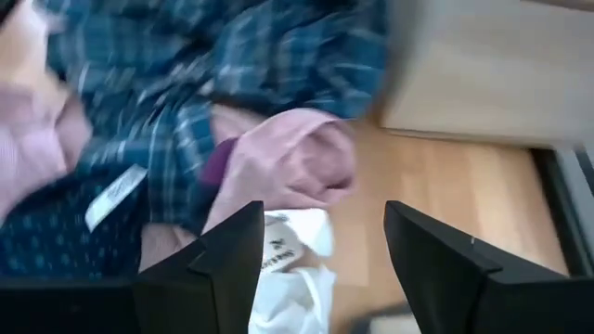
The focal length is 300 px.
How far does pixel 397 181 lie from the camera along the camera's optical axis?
364 millimetres

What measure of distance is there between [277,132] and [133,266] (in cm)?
16.2

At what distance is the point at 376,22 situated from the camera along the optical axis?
0.883 feet

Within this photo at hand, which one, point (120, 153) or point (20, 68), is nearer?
point (120, 153)

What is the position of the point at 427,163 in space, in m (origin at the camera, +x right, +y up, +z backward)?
(0.166, 0.004, -0.382)

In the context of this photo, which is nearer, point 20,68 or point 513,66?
point 513,66

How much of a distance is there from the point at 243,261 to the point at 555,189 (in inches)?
17.88

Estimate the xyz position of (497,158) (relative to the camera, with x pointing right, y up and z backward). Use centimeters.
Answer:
(26.9, 1.2, -40.1)

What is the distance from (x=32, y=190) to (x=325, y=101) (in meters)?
0.24

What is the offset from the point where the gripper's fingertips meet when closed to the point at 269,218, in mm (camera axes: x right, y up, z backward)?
(-32, -22, -126)

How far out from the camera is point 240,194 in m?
0.23

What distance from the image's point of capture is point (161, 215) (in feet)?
0.84

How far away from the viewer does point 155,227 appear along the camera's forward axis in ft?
0.86

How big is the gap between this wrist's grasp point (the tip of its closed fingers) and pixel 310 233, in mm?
129

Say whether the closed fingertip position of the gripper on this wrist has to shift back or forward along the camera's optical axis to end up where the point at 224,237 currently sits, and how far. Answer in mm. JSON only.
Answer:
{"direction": "back", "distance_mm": 35}

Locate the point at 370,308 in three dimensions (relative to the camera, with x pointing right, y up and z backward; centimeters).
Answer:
(7.3, -14.0, -29.6)

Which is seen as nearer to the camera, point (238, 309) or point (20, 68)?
point (238, 309)

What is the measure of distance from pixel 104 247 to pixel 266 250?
12.0 centimetres

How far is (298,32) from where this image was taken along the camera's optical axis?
0.28 meters

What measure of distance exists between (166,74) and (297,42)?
0.475 feet

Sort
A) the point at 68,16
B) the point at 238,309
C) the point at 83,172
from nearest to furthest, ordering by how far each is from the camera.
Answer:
the point at 238,309
the point at 83,172
the point at 68,16

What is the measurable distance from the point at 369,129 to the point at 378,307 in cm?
21.2

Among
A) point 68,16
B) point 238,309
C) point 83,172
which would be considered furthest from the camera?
point 68,16

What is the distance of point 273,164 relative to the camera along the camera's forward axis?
0.23 metres

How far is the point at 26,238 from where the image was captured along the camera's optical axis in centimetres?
21.6

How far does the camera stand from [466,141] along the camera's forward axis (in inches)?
15.90

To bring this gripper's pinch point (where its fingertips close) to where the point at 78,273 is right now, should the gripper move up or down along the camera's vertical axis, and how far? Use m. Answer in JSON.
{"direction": "down", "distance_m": 0.059}
